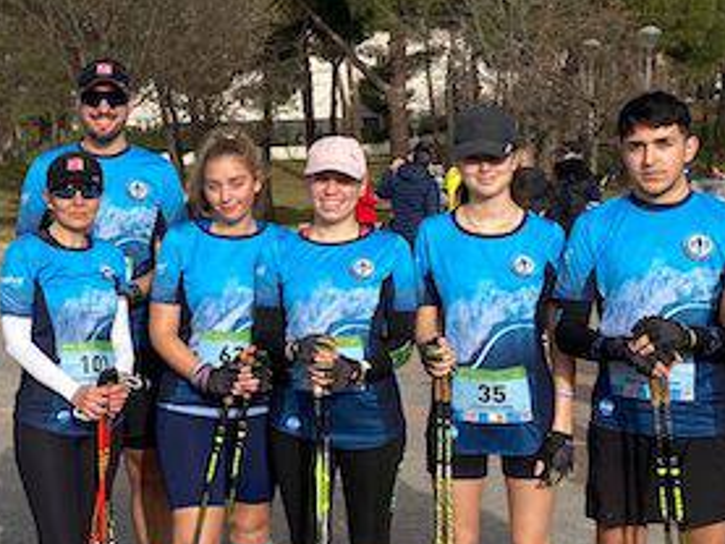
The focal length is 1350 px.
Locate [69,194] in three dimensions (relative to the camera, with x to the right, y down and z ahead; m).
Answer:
(-0.96, -0.25, 4.35)

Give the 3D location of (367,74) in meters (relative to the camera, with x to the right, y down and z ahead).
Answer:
(0.11, -5.98, 41.36)

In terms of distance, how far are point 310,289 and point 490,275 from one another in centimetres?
56

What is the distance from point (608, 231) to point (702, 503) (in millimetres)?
863

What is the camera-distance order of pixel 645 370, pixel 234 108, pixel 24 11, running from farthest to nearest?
pixel 234 108 > pixel 24 11 > pixel 645 370

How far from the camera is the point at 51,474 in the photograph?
441 centimetres

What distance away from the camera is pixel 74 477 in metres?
4.47

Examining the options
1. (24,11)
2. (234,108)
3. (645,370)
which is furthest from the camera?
(234,108)

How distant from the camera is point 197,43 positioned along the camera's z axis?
3029 centimetres

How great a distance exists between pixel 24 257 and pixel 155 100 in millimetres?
31388

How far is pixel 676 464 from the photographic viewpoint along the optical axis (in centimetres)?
442

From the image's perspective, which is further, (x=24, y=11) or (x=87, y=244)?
(x=24, y=11)

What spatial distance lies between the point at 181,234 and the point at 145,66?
26277 mm

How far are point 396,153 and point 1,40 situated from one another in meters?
9.94

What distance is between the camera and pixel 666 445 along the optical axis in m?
4.40

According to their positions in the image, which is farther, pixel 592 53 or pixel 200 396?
pixel 592 53

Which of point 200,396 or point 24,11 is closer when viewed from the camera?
point 200,396

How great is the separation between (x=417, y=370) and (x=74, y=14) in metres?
20.2

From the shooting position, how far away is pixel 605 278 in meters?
4.43

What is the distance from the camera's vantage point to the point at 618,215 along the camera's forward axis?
4.47 m

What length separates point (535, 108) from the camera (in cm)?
3056

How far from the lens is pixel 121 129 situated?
522 centimetres

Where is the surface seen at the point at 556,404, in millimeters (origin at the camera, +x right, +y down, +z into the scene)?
(592, 413, 4543)
